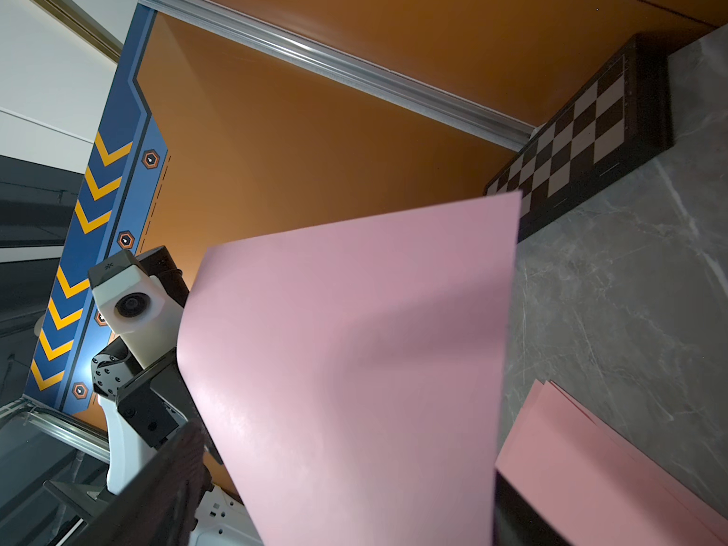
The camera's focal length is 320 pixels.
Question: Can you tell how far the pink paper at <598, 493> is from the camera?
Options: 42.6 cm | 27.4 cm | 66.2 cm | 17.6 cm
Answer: 27.4 cm

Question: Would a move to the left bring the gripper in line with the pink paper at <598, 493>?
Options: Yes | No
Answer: No

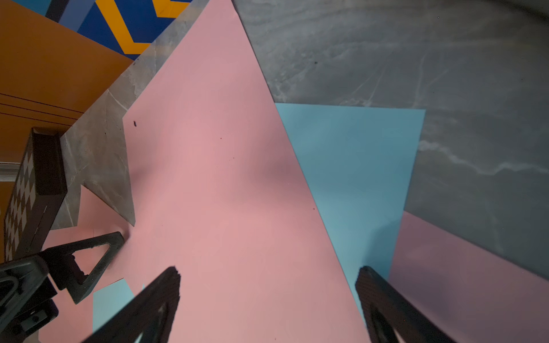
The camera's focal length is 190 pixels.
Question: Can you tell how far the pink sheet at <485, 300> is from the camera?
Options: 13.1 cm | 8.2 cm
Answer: 8.2 cm

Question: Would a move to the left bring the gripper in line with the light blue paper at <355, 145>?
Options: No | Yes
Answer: No

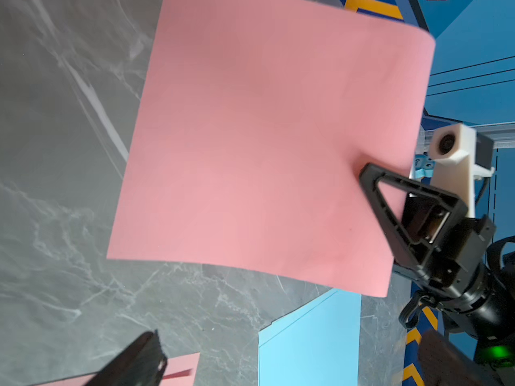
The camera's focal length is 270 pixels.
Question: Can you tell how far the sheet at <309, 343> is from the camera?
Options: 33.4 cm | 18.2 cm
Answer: 33.4 cm

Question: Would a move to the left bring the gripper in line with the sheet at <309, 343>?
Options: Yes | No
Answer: No

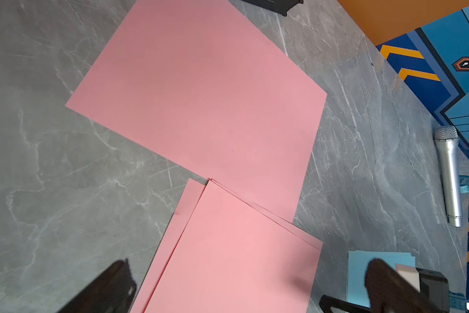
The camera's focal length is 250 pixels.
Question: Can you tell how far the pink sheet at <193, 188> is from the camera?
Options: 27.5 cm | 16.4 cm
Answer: 27.5 cm

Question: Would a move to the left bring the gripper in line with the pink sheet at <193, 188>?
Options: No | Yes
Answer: Yes

